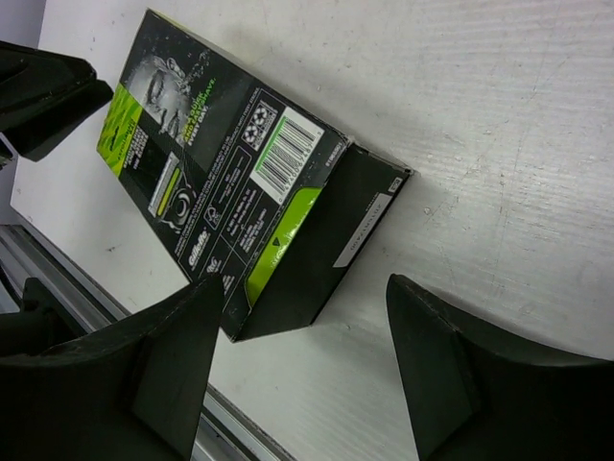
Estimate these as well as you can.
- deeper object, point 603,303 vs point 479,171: point 479,171
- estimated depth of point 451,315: 9.7 cm
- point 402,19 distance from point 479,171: 8.5 cm
